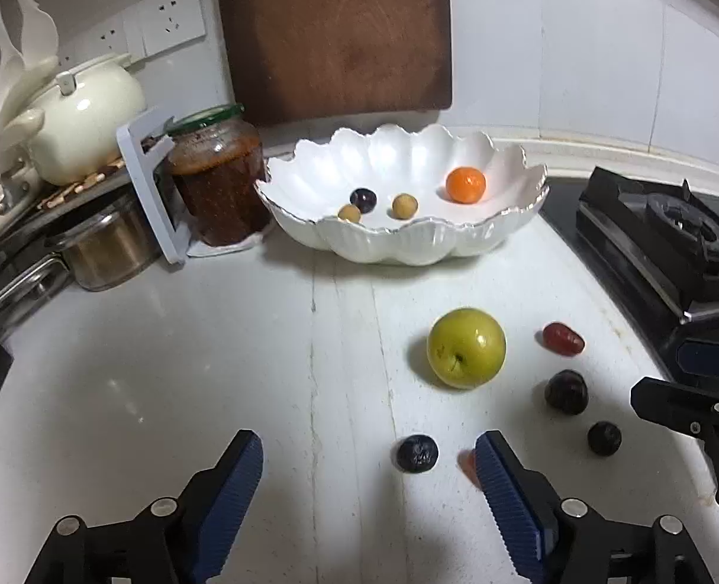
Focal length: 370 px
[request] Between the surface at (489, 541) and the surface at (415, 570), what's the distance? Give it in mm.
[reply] 40 mm.
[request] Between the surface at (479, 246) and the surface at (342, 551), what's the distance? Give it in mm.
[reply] 235 mm.
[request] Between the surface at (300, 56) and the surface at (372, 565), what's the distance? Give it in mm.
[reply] 481 mm.
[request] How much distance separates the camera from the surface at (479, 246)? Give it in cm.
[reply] 27.8 cm.
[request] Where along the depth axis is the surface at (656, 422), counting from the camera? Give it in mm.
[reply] 107 mm.
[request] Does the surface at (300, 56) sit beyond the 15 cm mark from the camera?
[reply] Yes.
